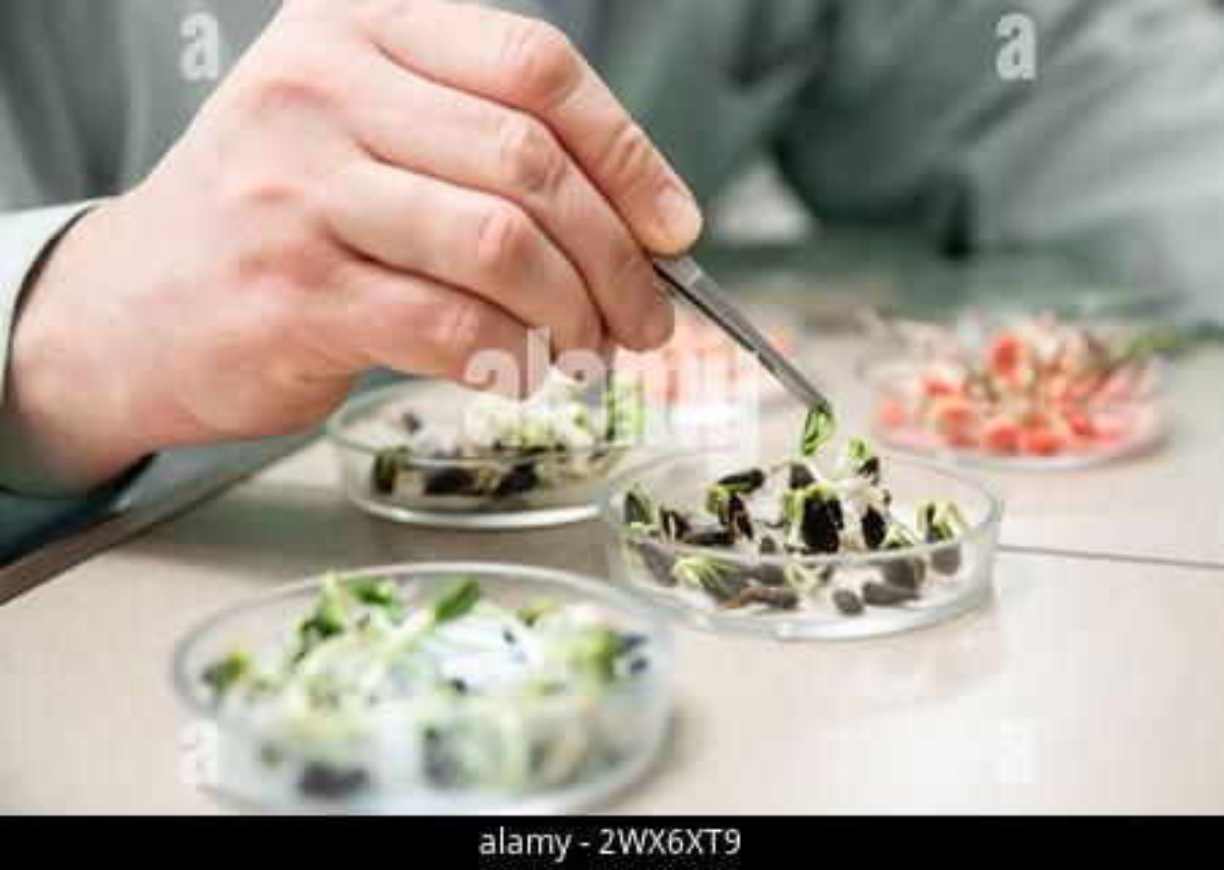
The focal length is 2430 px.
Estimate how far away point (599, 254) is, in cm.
56.8
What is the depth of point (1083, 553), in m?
0.609
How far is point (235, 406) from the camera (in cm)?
59.6
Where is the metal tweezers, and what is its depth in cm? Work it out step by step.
Position in the image: (735, 324)
Edge pixels: (656, 256), (830, 414)
Apparent span = √((830 - 656)² + (414 - 256)²) = 235 px
Physical span ≈ 5.7 cm
Distance = focal length × physical span / apparent span = 2430 × 5.7 / 235 = 58.9 cm
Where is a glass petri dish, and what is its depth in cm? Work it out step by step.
Position in the image: (477, 727)
Edge pixels: (194, 721), (667, 705)
Apparent span = √((667 - 194)² + (721 - 705)²) = 473 px
Physical span ≈ 9.2 cm
Distance = focal length × physical span / apparent span = 2430 × 9.2 / 473 = 47.3 cm
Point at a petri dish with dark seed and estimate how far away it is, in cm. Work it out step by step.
Position in the image: (803, 542)
Edge pixels: (610, 536), (994, 547)
Apparent span = √((994 - 610)² + (547 - 536)²) = 384 px
Physical span ≈ 9.0 cm
Distance = focal length × physical span / apparent span = 2430 × 9.0 / 384 = 57.0 cm
